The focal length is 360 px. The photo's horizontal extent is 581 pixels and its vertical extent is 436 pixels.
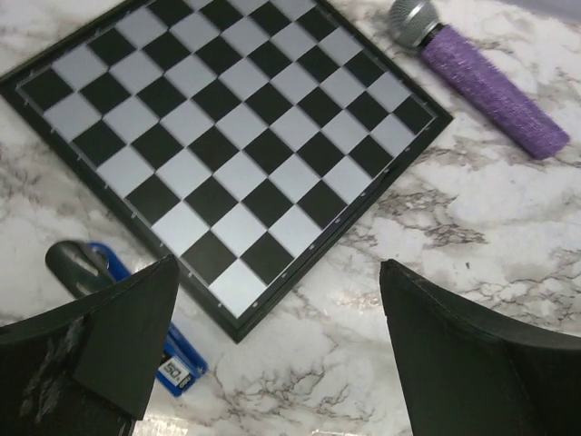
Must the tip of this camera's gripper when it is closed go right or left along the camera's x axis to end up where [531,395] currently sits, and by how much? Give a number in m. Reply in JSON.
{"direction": "right", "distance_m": 0.045}

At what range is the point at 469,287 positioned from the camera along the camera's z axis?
14.03 inches

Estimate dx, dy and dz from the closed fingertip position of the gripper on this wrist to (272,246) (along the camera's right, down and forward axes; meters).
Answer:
(-0.011, 0.003, 0.167)

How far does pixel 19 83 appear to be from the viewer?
31.8 centimetres

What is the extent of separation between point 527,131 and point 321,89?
22.9 centimetres

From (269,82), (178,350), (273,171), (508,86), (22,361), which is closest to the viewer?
(22,361)

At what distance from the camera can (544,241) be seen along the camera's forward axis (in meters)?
0.382

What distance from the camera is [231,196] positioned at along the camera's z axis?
321 millimetres

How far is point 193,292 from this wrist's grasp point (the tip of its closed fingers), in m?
0.173

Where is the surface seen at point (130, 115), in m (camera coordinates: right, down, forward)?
(-0.150, -0.098, 0.325)

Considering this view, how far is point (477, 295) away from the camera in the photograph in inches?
14.00

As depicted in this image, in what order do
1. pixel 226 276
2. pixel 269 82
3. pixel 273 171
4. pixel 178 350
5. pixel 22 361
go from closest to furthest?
1. pixel 22 361
2. pixel 178 350
3. pixel 226 276
4. pixel 273 171
5. pixel 269 82

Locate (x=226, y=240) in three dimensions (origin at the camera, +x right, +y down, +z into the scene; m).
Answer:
(-0.058, 0.016, 0.311)

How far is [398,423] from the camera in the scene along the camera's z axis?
0.316 m

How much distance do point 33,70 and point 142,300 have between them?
1.067 ft

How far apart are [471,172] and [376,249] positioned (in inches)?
5.73

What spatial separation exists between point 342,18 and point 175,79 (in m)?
0.195

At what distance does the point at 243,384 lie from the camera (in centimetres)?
30.5

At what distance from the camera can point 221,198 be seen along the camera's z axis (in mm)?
319

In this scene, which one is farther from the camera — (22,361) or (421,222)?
(421,222)

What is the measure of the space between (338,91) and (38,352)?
35.0cm

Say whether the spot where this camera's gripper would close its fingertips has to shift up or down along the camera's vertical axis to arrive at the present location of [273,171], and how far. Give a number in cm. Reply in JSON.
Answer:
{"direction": "up", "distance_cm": 6.6}

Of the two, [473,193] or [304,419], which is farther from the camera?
[473,193]

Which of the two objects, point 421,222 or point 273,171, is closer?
point 273,171

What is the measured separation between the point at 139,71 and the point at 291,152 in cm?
16.5

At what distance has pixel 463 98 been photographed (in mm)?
410

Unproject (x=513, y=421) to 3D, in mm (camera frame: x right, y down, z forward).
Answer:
(40, 36, 63)
